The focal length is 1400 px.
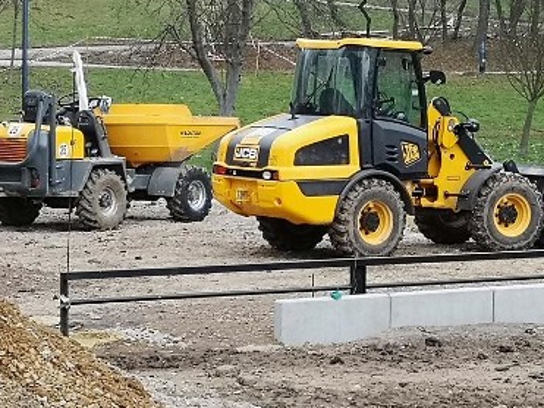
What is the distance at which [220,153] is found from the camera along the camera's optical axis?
50.5ft

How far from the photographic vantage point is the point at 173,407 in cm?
849

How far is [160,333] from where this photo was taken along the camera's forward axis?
11637 mm

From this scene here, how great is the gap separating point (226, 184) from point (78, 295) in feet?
8.80

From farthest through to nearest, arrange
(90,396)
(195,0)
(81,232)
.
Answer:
(195,0), (81,232), (90,396)

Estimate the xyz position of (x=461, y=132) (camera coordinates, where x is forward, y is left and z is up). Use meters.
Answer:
(15.70, -2.13, 0.80)

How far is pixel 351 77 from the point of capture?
49.8ft

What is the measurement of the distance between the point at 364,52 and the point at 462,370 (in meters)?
5.64

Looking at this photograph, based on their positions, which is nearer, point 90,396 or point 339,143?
point 90,396

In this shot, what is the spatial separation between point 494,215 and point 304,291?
404 centimetres

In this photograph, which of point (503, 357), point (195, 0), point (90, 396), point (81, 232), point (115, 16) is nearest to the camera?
point (90, 396)

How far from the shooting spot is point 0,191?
18.1 meters

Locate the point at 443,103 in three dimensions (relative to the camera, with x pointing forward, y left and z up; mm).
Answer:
(15588, -1915, 1124)

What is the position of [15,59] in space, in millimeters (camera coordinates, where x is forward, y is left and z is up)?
(42930, 7680, 4331)

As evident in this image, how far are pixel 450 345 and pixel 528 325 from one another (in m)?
0.98

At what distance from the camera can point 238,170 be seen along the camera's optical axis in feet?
49.3

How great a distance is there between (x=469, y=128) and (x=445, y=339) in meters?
5.01

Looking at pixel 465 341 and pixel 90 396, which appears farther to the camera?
pixel 465 341

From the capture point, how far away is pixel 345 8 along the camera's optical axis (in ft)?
166

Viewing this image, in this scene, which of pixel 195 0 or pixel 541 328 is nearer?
pixel 541 328

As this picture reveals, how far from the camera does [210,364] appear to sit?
34.2ft

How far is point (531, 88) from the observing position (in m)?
28.8

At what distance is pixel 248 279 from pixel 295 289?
5.55ft
